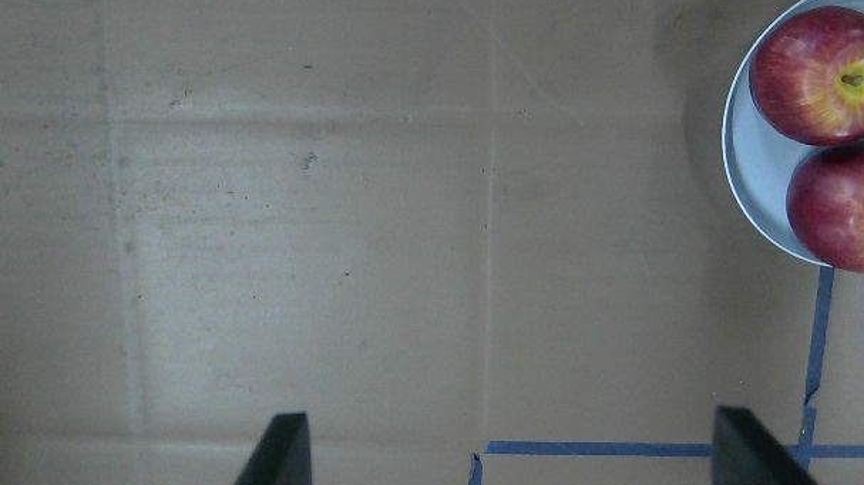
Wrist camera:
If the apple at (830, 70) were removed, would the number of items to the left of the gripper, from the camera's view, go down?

No

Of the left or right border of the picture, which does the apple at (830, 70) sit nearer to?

Right

